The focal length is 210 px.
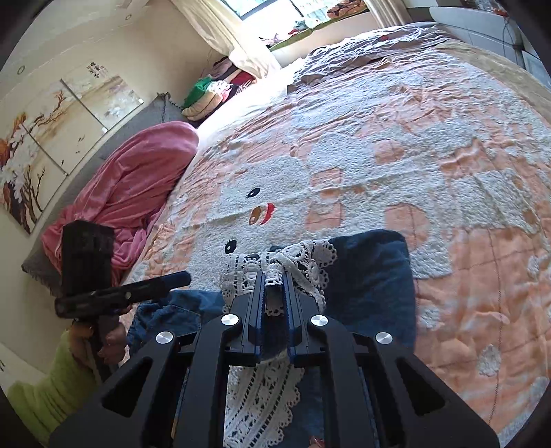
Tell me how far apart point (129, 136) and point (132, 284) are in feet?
6.755

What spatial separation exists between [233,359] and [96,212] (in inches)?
36.12

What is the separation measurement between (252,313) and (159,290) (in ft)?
0.395

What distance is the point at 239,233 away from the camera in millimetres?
327

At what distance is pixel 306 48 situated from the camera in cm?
188.9

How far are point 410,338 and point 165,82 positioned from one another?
291.3cm

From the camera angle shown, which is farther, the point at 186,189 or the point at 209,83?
the point at 209,83

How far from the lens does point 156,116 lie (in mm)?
1714

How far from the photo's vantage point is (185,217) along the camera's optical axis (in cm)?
54.0

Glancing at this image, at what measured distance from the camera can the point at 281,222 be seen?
0.909 feet

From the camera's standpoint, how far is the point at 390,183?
20.8cm

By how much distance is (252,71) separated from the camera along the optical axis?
6.569 ft

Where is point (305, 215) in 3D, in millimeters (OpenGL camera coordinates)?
(39, 14, -260)

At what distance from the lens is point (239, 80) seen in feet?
6.316

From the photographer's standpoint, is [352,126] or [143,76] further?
[143,76]

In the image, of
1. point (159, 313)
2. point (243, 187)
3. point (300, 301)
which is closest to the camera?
point (300, 301)

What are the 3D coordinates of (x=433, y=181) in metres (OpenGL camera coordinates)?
(0.167, 0.047, -0.171)

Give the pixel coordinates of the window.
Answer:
(275, 10)
